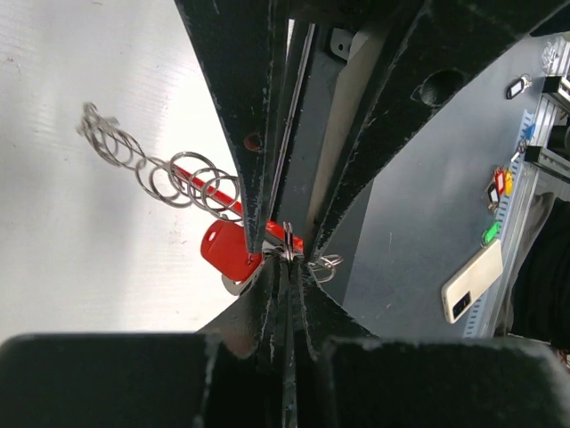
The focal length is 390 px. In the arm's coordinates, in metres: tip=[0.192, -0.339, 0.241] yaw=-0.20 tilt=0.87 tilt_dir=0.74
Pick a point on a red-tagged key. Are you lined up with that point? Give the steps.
Red-tagged key: at (232, 265)
Where the gripper would land if lowered vertically: (144, 193)
Gap right in the picture ≈ -0.016 m, ignoring height (the point only appears right of the landing spot because of the viewpoint)
Gap up in the picture ≈ -0.001 m
Picture right, in the arm's axes = (cos(yaw), sin(yaw)) = (cos(-0.20), sin(-0.20)) = (0.980, -0.199)
Picture up, in the arm's axes = (-sin(yaw), cos(yaw)) = (0.199, 0.980)
Move = gap right × picture right + gap up × picture up = -0.016 × (0.980, -0.199) + (-0.001) × (0.199, 0.980) = (-0.016, 0.002) m
Target = tip + move = (0.192, -0.339) + (-0.016, 0.002) = (0.176, -0.337) m
Distance to move = √((-0.016)² + 0.002²) = 0.016 m
Lined up (within 0.02 m)? 0.016 < 0.02, so yes
